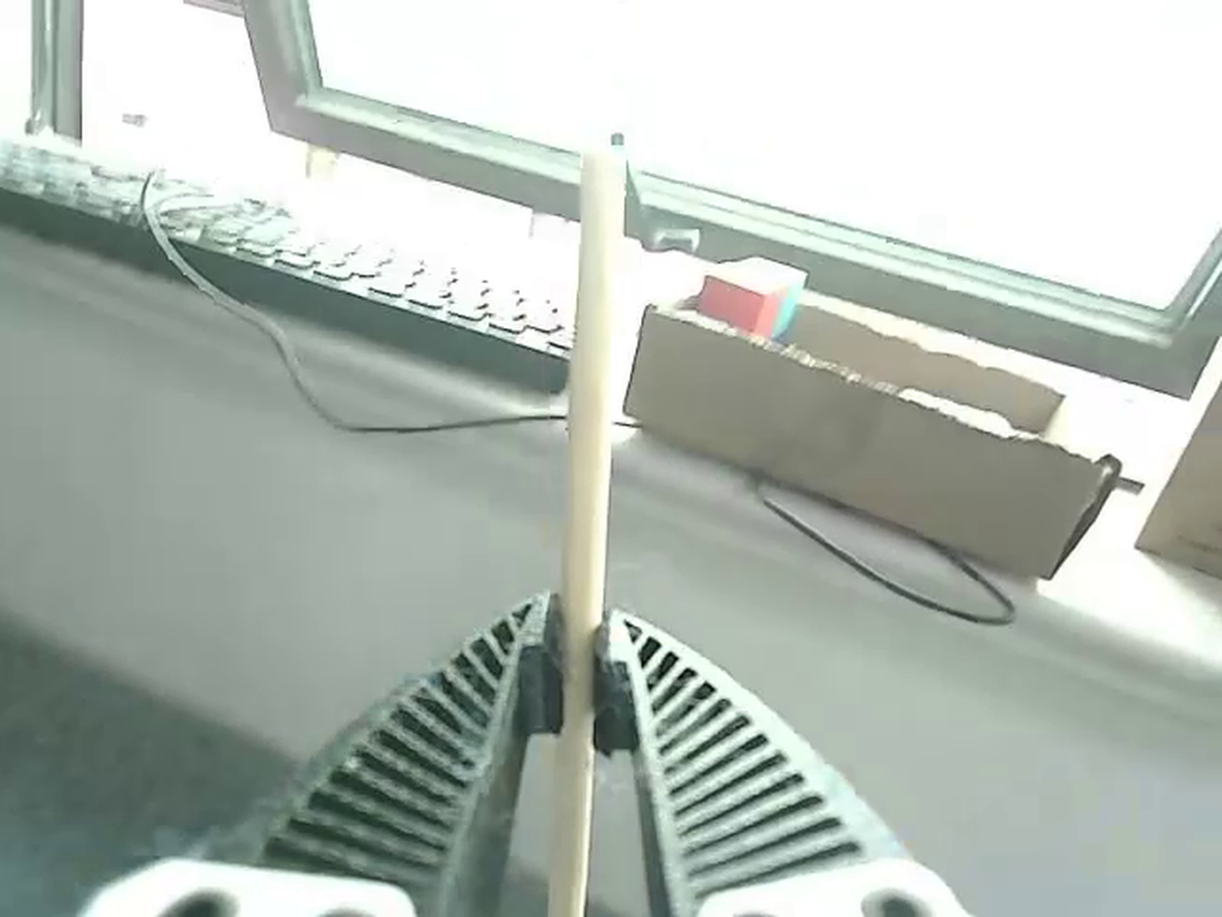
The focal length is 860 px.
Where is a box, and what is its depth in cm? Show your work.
Location: (940, 467)
Endpoints: (642, 331), (1100, 507)
Apparent size = √((1100 - 642)² + (507 - 331)²) = 491 px
True size ≈ 18.2 cm
Depth = focal length · true size / apparent size = 860 · 18.2 / 491 = 31.9 cm
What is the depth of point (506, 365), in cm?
38.7
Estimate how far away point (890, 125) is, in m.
0.646
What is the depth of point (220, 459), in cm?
48.2
